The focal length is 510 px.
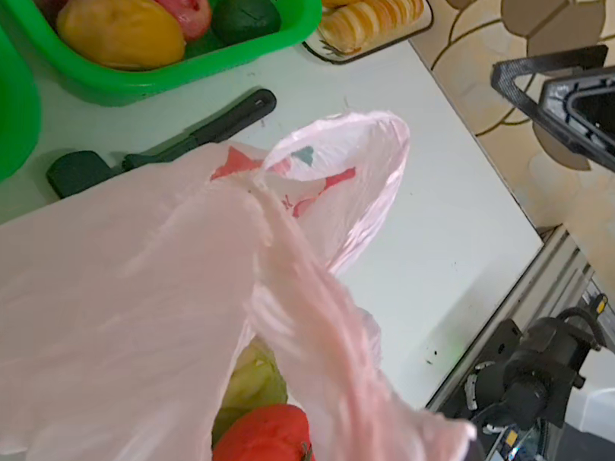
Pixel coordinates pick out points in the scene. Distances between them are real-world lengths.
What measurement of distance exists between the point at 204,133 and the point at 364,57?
0.844 ft

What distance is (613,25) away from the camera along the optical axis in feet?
1.830

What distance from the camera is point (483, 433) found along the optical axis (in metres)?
0.557

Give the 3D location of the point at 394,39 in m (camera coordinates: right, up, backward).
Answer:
(0.124, 0.254, -0.694)

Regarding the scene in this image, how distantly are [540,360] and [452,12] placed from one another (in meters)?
0.512

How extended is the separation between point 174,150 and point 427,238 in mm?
298

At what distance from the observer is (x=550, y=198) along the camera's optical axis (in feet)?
2.438

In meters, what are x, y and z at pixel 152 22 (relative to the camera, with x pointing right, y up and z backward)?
(-0.114, 0.154, -0.430)

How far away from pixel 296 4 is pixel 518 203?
16.27 inches

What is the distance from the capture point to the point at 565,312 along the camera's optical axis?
66.1 cm

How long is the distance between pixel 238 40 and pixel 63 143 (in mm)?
178

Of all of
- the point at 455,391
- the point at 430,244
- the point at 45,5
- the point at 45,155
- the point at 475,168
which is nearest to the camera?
the point at 45,5

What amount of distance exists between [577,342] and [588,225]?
12.92 inches

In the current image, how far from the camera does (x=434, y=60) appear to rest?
79.5 cm

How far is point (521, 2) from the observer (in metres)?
0.640

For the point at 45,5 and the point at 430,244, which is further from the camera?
the point at 430,244

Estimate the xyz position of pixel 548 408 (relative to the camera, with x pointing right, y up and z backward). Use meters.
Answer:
(0.223, -0.156, -0.447)

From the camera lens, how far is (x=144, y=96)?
0.525 metres

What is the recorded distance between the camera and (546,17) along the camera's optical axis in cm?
62.2

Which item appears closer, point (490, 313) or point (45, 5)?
point (45, 5)

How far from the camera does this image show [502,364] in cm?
52.2

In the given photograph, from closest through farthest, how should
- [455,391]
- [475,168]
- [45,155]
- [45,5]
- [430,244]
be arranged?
[45,5], [45,155], [455,391], [430,244], [475,168]

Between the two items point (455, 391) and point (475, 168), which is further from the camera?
point (475, 168)
